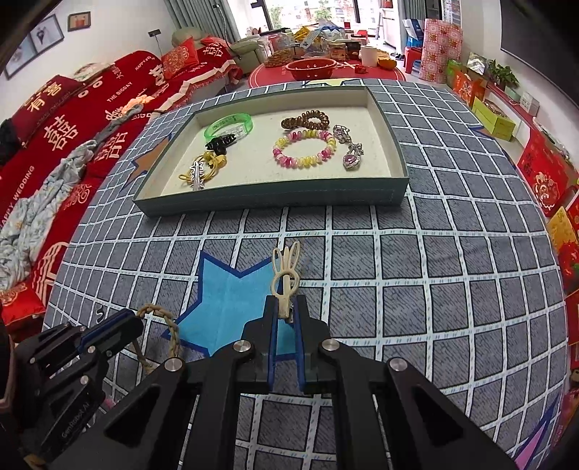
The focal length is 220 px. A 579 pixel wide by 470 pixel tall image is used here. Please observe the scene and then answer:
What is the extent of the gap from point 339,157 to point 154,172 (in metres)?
0.237

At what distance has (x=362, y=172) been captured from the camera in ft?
0.681

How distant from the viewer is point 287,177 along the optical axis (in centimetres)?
22.2

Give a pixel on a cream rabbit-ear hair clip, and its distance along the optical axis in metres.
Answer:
[286,266], 0.143 metres

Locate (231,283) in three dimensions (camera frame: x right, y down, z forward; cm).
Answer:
(-4.3, 3.0, 17.9)

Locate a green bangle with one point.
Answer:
[227,125]

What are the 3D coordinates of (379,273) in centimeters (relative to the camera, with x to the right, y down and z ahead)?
(7.3, 2.0, 15.7)

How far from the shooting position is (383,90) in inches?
12.02

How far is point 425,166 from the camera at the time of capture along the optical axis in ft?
0.652

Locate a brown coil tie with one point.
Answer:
(306, 120)

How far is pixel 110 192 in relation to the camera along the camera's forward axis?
0.328 meters

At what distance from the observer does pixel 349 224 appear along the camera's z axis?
0.182m

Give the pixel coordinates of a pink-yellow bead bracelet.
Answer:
(304, 148)

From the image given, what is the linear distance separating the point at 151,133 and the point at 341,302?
0.547 m

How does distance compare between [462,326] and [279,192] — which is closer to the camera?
[462,326]

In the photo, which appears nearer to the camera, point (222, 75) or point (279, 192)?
point (279, 192)

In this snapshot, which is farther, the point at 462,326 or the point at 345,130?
the point at 345,130

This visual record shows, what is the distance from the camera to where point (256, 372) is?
0.220 ft

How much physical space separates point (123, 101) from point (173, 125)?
1.534 metres

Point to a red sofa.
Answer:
[72,108]

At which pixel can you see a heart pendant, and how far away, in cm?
(351, 159), 20.8 cm

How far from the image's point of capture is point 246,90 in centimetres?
40.1

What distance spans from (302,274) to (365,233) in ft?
0.202
